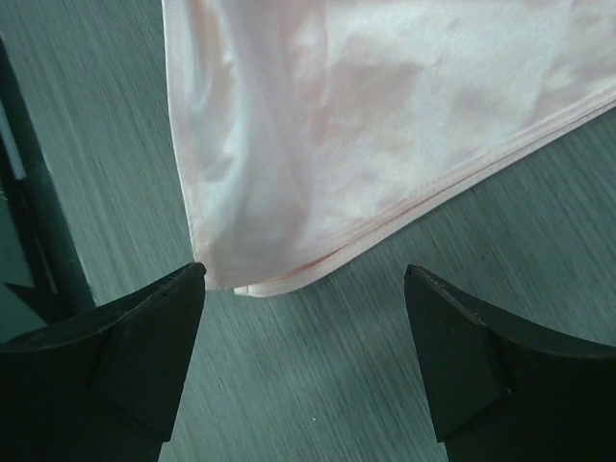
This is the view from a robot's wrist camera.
gripper lateral delta to the cloth near x=330, y=119: 14 millimeters to the right.
the cloth near x=330, y=119 distance along gripper axis: 94 millimeters.
